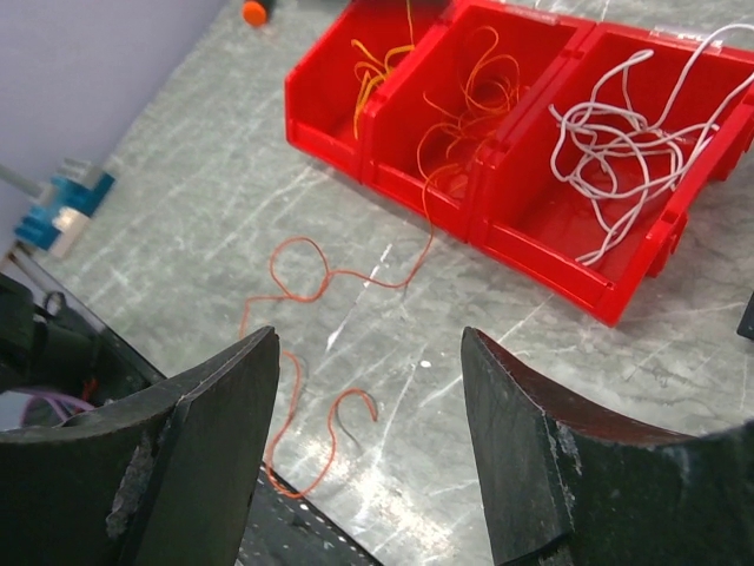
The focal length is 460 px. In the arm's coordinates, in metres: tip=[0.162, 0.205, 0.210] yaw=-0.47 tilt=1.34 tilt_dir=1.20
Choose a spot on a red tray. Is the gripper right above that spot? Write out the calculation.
Red tray: pixel (554, 254)
Spot straight below the gripper: (498, 425)
Gap right in the picture ~ 0.056 m
Gap up in the picture ~ 0.101 m
Picture right, in the arm's axes = (cos(yaw), sin(yaw)) = (cos(-0.47), sin(-0.47)) = (0.892, -0.453)
Picture up, in the arm's axes = (-sin(yaw), cos(yaw)) = (0.453, 0.892)
Move = gap right * picture right + gap up * picture up = 0.056 * (0.892, -0.453) + 0.101 * (0.453, 0.892) = (0.096, 0.065) m
New position = tip + move = (0.162, 0.205) + (0.096, 0.065) = (0.258, 0.270) m
Length of the move = sqrt(0.096**2 + 0.065**2) = 0.116 m
Lined up (within 0.02 m)? 0.116 >= 0.02, so no
